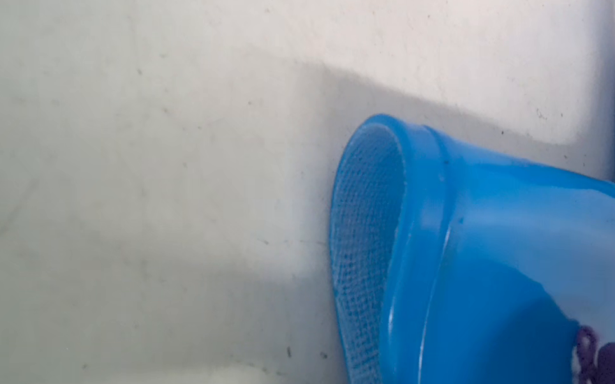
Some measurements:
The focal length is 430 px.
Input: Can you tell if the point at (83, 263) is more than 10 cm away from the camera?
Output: no
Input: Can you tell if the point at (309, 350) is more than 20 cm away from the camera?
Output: no
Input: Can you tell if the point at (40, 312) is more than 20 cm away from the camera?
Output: no
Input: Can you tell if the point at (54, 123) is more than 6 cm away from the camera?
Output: yes
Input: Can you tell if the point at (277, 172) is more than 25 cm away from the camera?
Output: no
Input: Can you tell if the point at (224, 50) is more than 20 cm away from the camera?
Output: no
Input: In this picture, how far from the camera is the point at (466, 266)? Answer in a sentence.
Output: The camera is 10.0 cm from the point at (466, 266).
